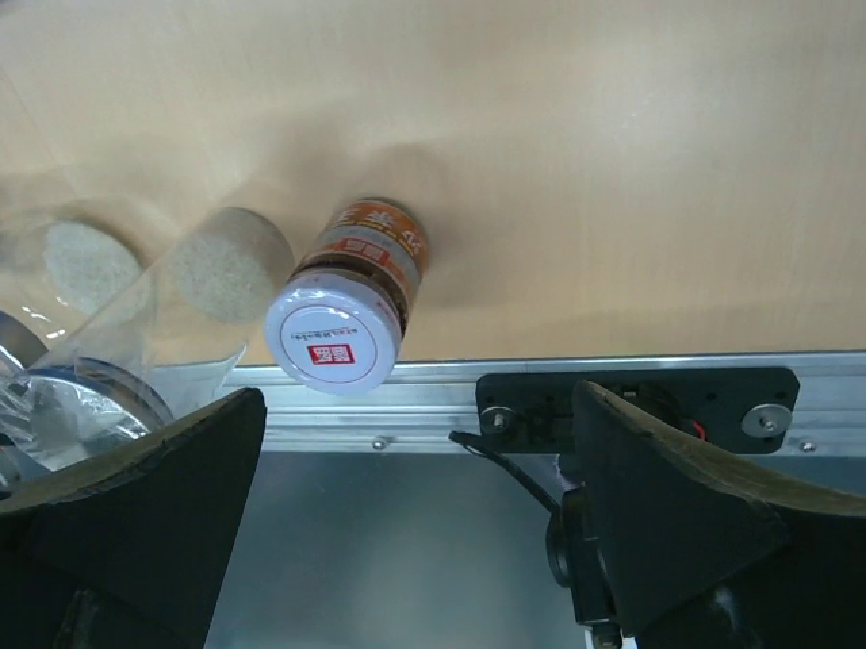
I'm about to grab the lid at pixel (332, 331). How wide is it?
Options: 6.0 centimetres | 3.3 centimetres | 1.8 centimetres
6.0 centimetres
